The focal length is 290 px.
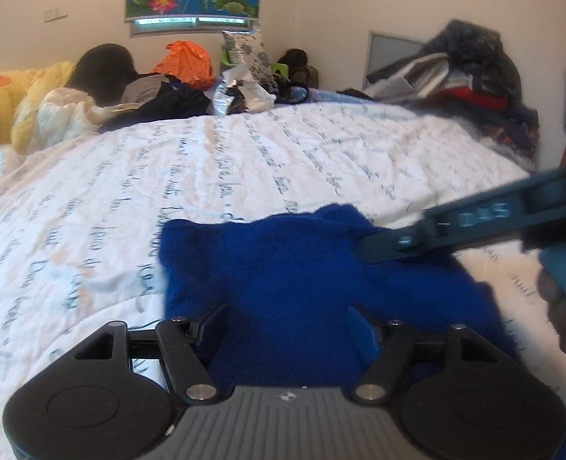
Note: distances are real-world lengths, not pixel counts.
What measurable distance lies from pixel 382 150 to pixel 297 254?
362 mm

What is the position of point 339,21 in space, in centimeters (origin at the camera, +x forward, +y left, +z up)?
(216.6, -52.2, 197.9)

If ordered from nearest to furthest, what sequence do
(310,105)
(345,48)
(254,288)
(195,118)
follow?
1. (254,288)
2. (195,118)
3. (310,105)
4. (345,48)

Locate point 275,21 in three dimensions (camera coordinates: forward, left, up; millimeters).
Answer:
(2318, 82, 2069)

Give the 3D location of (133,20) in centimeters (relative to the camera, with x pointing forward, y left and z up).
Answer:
(148.1, 109.0, 154.6)

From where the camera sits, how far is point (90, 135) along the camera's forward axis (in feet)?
1.786

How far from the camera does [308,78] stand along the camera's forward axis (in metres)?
2.488

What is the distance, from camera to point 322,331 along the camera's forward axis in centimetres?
14.6

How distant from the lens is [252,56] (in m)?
2.150

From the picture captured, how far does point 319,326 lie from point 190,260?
9.5 cm

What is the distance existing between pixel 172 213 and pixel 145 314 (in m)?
0.132

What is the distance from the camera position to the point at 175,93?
701mm

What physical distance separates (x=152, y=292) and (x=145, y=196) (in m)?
0.162

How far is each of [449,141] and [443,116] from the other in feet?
3.812

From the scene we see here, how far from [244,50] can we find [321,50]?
2.775 ft

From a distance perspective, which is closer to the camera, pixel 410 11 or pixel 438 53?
pixel 438 53

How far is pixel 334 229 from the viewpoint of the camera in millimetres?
217

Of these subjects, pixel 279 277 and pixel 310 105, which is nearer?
pixel 279 277

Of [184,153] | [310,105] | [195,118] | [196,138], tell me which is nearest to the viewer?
[184,153]

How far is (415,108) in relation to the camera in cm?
149.0

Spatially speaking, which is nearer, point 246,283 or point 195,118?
point 246,283

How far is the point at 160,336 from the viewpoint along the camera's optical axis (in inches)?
3.33

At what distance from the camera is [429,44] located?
1.445 metres
